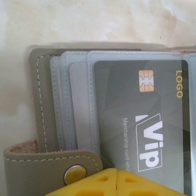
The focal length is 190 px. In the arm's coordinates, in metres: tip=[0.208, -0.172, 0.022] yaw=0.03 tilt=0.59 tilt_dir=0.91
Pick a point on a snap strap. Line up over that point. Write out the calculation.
Snap strap: pixel (51, 161)
Where the gripper would land: (108, 171)
Gap right in the picture ≈ -0.032 m
Gap up in the picture ≈ 0.014 m
Picture right, in the arm's axes = (cos(yaw), sin(yaw)) = (cos(0.03), sin(0.03)) = (1.000, 0.030)
Picture up, in the arm's axes = (-sin(yaw), cos(yaw)) = (-0.030, 1.000)
Move = gap right × picture right + gap up × picture up = -0.032 × (1.000, 0.030) + 0.014 × (-0.030, 1.000) = (-0.032, 0.013) m
Target = tip + move = (0.208, -0.172) + (-0.032, 0.013) = (0.176, -0.159) m
Length of the move = √((-0.032)² + 0.013²) = 0.035 m
Lined up to begin with (within 0.02 m)? 0.035 ≥ 0.02, so no
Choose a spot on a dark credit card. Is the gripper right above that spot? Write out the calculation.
Dark credit card: pixel (137, 118)
Where the gripper would land: (108, 171)
Gap right in the picture ≈ 0.011 m
Gap up in the picture ≈ 0.030 m
Picture right, in the arm's axes = (cos(yaw), sin(yaw)) = (cos(0.03), sin(0.03)) = (1.000, 0.030)
Picture up, in the arm's axes = (-sin(yaw), cos(yaw)) = (-0.030, 1.000)
Move = gap right × picture right + gap up × picture up = 0.011 × (1.000, 0.030) + 0.030 × (-0.030, 1.000) = (0.010, 0.030) m
Target = tip + move = (0.208, -0.172) + (0.010, 0.030) = (0.218, -0.142) m
Length of the move = √(0.010² + 0.030²) = 0.032 m
Lined up (within 0.02 m)? 0.032 ≥ 0.02, so no
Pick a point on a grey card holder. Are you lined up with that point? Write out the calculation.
Grey card holder: pixel (41, 112)
Where the gripper would land: (108, 171)
Gap right in the picture ≈ -0.034 m
Gap up in the picture ≈ 0.033 m
Picture right, in the arm's axes = (cos(yaw), sin(yaw)) = (cos(0.03), sin(0.03)) = (1.000, 0.030)
Picture up, in the arm's axes = (-sin(yaw), cos(yaw)) = (-0.030, 1.000)
Move = gap right × picture right + gap up × picture up = -0.034 × (1.000, 0.030) + 0.033 × (-0.030, 1.000) = (-0.035, 0.032) m
Target = tip + move = (0.208, -0.172) + (-0.035, 0.032) = (0.173, -0.140) m
Length of the move = √((-0.035)² + 0.032²) = 0.047 m
Lined up (within 0.02 m)? 0.047 ≥ 0.02, so no
